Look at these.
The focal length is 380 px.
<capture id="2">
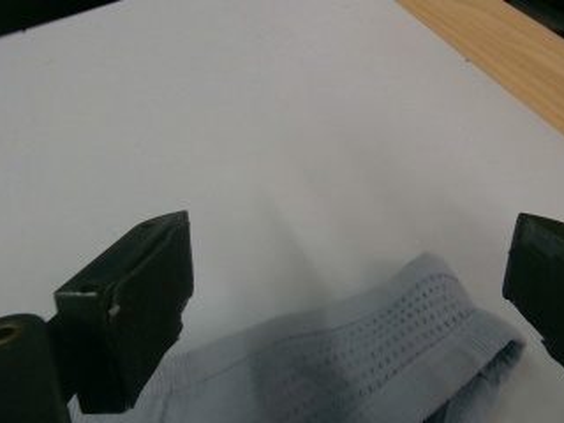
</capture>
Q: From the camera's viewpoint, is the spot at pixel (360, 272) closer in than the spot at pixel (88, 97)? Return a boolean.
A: true
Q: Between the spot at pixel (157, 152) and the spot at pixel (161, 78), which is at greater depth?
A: the spot at pixel (161, 78)
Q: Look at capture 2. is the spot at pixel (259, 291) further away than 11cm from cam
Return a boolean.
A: true
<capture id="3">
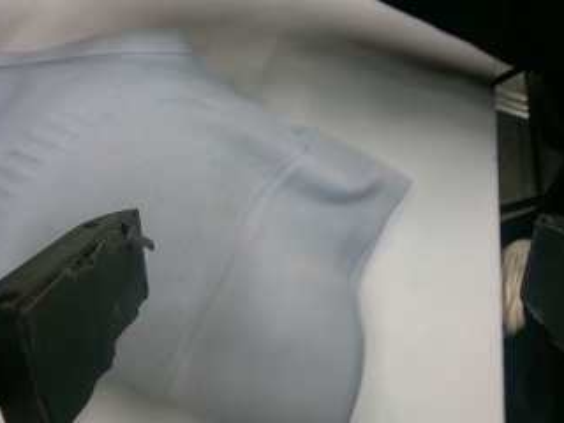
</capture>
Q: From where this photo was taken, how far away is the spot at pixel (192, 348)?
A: 16cm
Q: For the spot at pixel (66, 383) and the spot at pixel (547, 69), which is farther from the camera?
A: the spot at pixel (547, 69)
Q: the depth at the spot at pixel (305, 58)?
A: 26cm
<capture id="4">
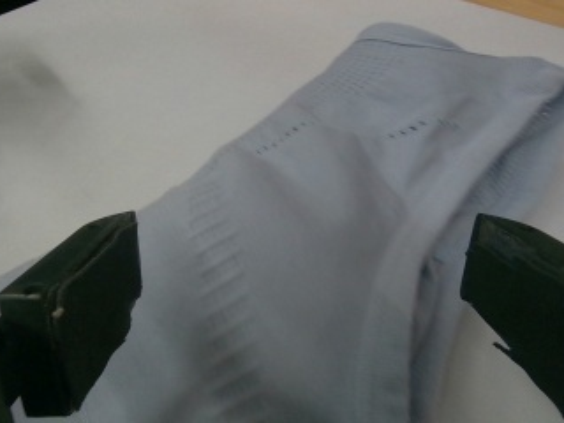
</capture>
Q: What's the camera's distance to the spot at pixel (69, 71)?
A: 34cm
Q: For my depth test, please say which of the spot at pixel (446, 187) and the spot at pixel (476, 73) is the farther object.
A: the spot at pixel (476, 73)
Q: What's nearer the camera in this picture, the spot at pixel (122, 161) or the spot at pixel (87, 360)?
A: the spot at pixel (87, 360)
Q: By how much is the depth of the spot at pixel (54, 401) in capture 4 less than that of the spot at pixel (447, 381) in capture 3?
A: 11cm
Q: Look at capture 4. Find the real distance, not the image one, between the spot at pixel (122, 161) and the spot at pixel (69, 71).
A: 15cm
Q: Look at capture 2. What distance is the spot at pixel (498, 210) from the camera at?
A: 18cm
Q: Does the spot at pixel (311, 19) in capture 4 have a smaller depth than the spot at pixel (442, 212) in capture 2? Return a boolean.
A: false
